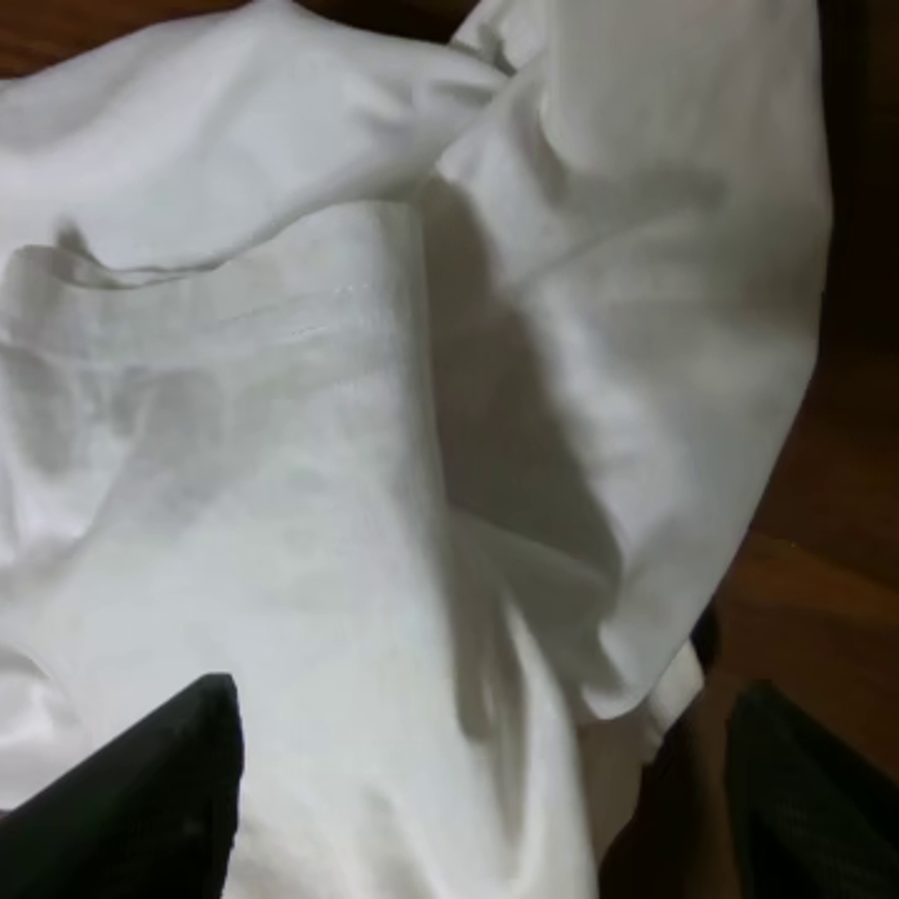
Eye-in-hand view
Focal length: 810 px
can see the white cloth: Yes.
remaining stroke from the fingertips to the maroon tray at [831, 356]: No maroon tray in this image.
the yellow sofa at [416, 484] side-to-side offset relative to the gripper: Not in frame.
